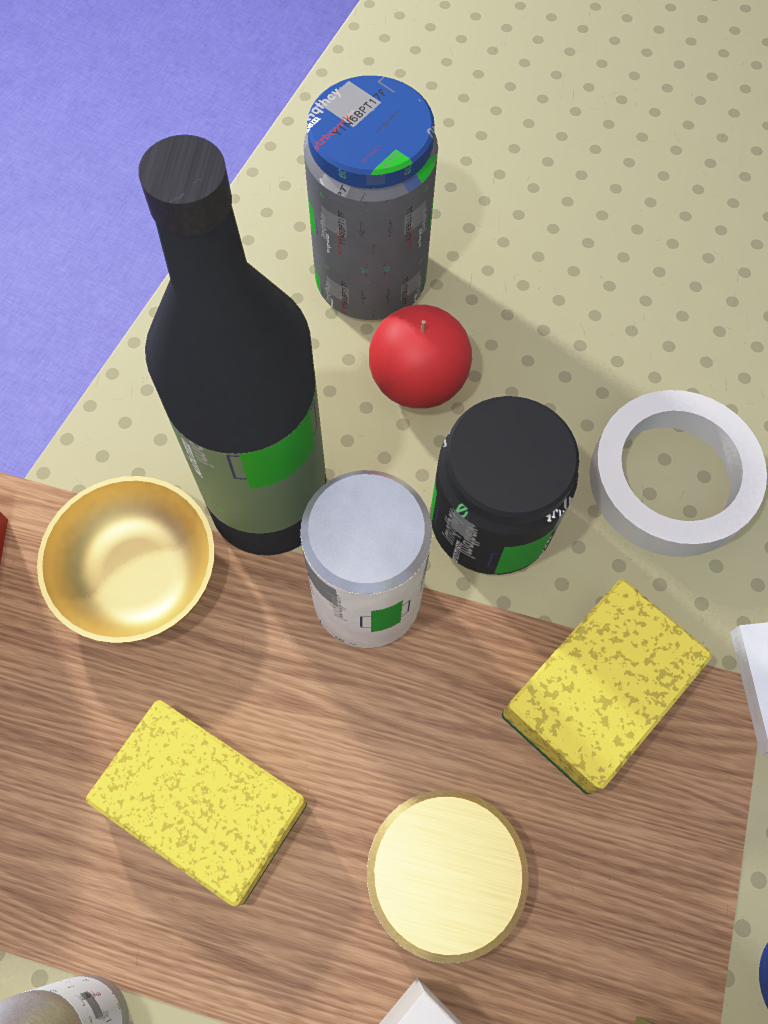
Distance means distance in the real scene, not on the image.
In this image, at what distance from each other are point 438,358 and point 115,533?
0.750 ft

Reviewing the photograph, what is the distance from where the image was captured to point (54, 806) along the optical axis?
1.761 ft

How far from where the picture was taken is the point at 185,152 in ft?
1.082

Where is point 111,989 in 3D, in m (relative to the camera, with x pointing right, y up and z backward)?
(-0.141, -0.248, -0.492)

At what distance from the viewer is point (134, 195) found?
1445 mm

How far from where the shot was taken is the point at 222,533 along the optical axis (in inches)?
23.16

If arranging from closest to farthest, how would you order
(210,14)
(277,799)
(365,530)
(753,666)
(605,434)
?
(365,530) < (277,799) < (753,666) < (605,434) < (210,14)

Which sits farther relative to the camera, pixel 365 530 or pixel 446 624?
pixel 446 624

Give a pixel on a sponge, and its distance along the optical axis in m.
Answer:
(606,687), 0.529 m

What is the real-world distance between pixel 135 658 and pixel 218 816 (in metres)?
0.114

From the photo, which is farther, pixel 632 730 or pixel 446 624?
pixel 446 624

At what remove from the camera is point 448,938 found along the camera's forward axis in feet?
1.582

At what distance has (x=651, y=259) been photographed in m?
0.680

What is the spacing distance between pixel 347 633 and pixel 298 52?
4.301ft

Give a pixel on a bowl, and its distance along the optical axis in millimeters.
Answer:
(126, 559), 587 millimeters

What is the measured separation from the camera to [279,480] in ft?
1.623

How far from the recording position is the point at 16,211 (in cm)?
143.1

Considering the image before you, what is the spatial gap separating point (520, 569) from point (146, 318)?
1.015ft

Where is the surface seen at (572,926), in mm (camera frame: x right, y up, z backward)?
(103, -226, -517)
